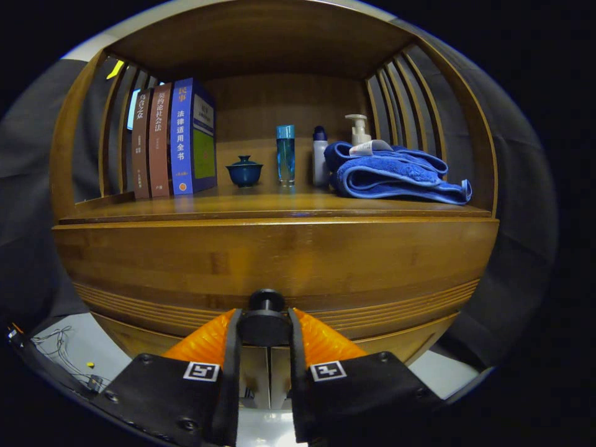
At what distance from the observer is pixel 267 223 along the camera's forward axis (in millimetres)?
136

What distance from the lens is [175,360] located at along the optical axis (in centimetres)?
5.6

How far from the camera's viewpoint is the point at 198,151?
0.327 m

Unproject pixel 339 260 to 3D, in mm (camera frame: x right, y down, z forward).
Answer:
(32, 31, 149)

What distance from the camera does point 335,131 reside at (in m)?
0.455

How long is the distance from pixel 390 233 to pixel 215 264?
0.135m

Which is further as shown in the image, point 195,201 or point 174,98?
point 174,98

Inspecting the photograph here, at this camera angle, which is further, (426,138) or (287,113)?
(287,113)

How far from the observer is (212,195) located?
0.843ft

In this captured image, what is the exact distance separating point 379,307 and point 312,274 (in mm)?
81

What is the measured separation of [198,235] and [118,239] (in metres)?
0.084

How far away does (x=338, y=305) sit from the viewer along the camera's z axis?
15.9cm

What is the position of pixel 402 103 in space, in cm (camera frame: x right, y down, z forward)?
(22.7, -27.9, 30.2)

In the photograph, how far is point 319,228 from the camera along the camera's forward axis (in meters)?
0.140

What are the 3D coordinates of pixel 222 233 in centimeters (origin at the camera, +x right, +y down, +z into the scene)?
(-5.2, 0.7, 13.3)

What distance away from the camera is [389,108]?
354 millimetres

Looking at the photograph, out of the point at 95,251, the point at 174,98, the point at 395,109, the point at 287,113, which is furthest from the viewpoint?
the point at 287,113

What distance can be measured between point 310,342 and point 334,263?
0.232 feet

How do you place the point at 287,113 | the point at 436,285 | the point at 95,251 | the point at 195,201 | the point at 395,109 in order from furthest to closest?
the point at 287,113, the point at 395,109, the point at 195,201, the point at 436,285, the point at 95,251

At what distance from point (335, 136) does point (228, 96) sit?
298mm

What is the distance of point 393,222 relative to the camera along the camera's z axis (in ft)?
0.472

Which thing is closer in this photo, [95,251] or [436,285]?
[95,251]

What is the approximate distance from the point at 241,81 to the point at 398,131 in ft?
1.342
